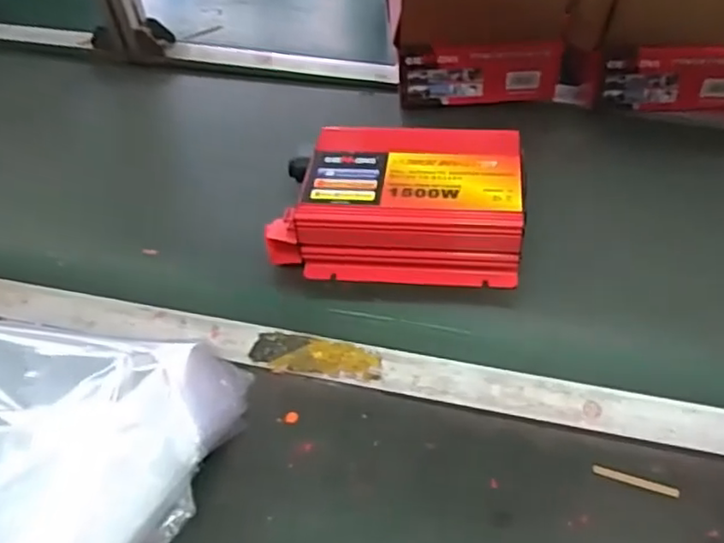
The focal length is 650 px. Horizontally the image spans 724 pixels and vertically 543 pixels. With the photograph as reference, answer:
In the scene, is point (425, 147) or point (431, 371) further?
point (425, 147)

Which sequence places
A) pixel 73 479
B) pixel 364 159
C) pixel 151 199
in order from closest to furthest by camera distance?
pixel 73 479 < pixel 364 159 < pixel 151 199

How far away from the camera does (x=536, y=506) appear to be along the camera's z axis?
0.461m

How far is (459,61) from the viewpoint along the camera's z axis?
2.476ft

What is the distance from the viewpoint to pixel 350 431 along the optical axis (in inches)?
19.92

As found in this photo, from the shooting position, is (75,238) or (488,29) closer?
(488,29)

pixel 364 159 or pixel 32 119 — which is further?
pixel 32 119

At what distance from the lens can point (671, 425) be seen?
483 millimetres

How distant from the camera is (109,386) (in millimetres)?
508

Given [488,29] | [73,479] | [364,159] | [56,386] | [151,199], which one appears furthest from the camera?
[151,199]

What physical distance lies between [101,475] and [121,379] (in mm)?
76

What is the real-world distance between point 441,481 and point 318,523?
0.091m

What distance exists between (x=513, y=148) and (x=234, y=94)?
514 mm

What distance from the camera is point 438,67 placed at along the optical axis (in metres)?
0.761

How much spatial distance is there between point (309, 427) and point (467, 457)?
0.406 ft

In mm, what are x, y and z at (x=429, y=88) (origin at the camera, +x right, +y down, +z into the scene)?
(83, -223, 779)

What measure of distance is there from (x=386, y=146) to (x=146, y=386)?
316 mm

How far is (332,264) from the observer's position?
24.44 inches

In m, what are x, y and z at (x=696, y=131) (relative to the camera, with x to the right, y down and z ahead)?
(0.414, -0.174, 0.767)

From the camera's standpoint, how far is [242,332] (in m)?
0.584

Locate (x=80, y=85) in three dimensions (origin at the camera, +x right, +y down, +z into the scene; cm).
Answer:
(-36.1, -24.0, 86.4)

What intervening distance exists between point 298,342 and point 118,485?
0.577ft

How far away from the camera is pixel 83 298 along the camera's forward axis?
0.629 m
